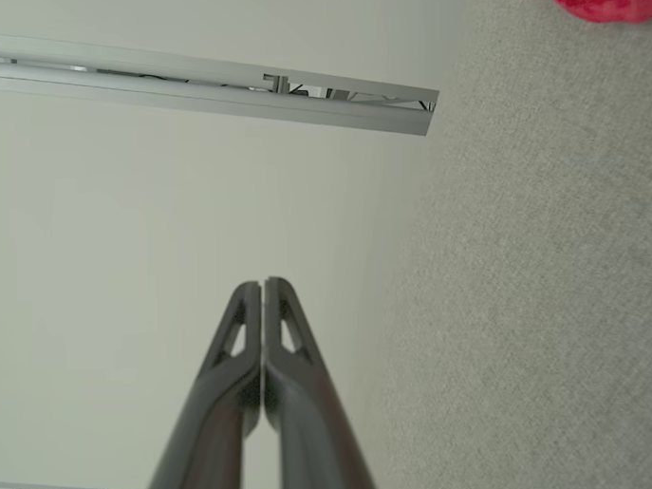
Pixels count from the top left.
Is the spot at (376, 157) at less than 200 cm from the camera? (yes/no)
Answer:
yes
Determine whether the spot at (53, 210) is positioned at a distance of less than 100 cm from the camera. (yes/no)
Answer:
yes
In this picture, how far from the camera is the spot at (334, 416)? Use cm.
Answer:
7.0 cm
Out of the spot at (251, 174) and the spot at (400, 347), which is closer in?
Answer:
the spot at (400, 347)
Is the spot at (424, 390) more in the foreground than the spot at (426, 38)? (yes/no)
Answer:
yes
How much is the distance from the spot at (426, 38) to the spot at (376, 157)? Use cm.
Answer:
17.6 cm
